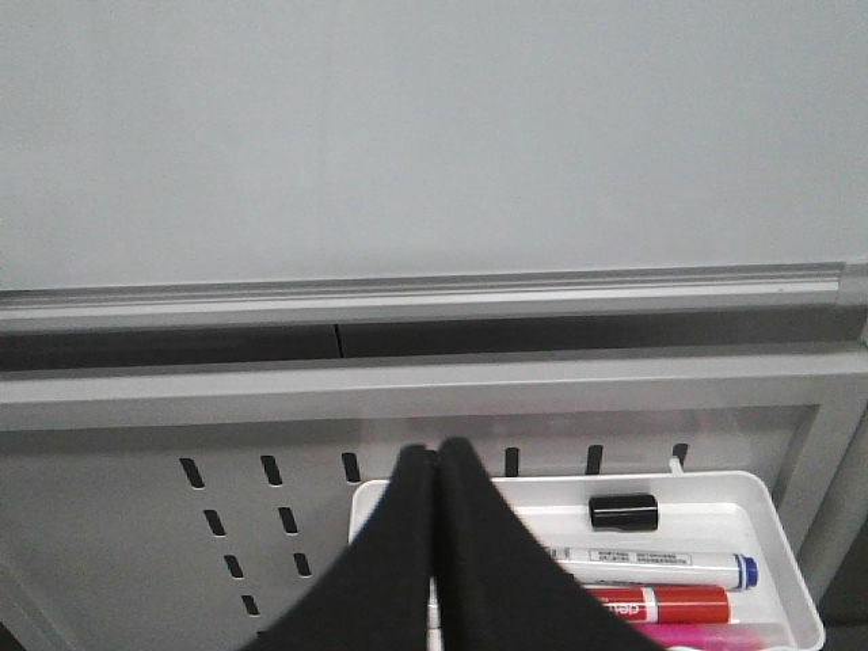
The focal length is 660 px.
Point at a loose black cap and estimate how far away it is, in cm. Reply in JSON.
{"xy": [623, 510], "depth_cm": 32.8}
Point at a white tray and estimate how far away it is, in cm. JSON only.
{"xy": [761, 505], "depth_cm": 31.5}
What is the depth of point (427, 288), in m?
0.255
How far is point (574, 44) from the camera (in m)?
0.201
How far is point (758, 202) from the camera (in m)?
0.232
